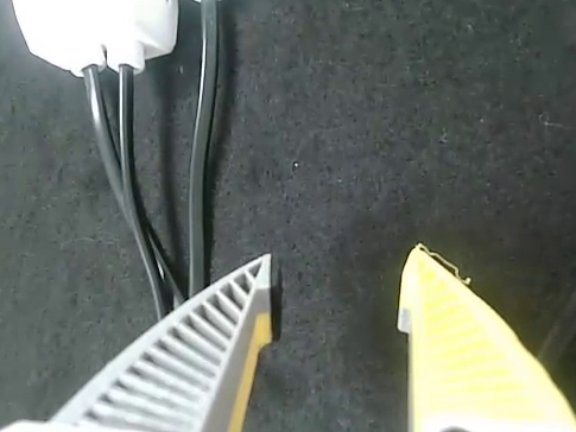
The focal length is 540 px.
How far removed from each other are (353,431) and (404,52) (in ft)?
0.343

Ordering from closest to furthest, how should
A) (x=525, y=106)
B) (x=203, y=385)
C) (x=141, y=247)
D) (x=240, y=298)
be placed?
(x=203, y=385) < (x=240, y=298) < (x=525, y=106) < (x=141, y=247)

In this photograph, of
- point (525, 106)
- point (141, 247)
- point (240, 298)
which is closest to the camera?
point (240, 298)

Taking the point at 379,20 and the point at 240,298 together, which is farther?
the point at 379,20

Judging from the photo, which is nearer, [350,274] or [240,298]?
[240,298]

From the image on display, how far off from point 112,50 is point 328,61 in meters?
0.064

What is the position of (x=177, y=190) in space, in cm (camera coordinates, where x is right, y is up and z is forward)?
(-3.5, 0.8, 17.2)

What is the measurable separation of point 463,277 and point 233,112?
0.084m

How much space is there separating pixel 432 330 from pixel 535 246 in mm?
49

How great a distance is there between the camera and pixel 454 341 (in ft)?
0.325

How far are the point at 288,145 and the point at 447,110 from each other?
0.153 ft

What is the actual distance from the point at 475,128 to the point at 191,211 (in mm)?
86

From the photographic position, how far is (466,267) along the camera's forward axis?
0.140m

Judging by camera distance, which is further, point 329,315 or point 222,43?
point 222,43

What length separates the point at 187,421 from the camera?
8.0 cm

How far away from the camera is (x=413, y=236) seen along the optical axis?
14.5 centimetres

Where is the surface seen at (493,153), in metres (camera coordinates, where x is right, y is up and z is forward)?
(0.054, 0.016, 0.140)

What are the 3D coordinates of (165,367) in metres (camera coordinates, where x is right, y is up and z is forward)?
(-0.020, -0.025, 0.091)

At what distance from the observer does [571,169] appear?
134 mm

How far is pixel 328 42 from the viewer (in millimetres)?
160

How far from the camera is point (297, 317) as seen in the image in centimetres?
15.4

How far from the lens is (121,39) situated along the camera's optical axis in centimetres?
15.7

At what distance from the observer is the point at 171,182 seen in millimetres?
173
